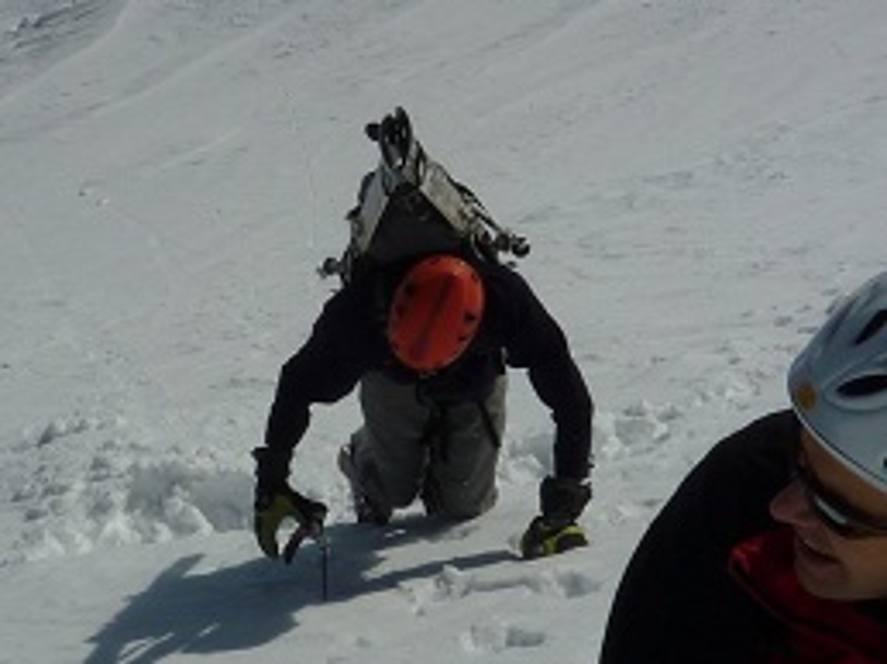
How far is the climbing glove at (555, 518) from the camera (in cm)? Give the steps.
Opposite edges: (554, 475), (554, 556)
Physical size ≈ 18.9 cm
Apparent size = 556 − 475 = 81 px
Focal length ≈ 2300 px
Depth = focal length × physical size / apparent size = 2300 × 18.9 / 81 = 536.7 cm
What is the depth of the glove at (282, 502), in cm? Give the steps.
Opposite edges: (285, 461), (286, 562)
Physical size ≈ 23.8 cm
Apparent size = √((286 − 285)² + (562 − 461)²) = 101 px
Depth = focal length × physical size / apparent size = 2300 × 23.8 / 101 = 542.0 cm
